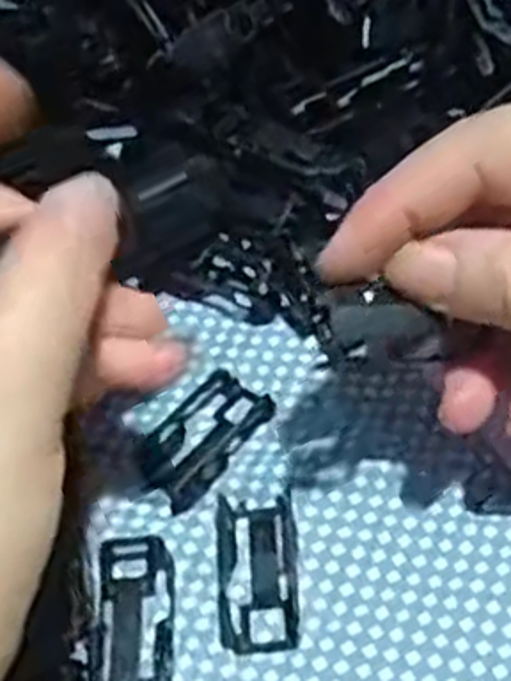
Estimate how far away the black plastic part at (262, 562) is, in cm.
26.6
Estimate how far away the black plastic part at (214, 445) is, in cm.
28.7
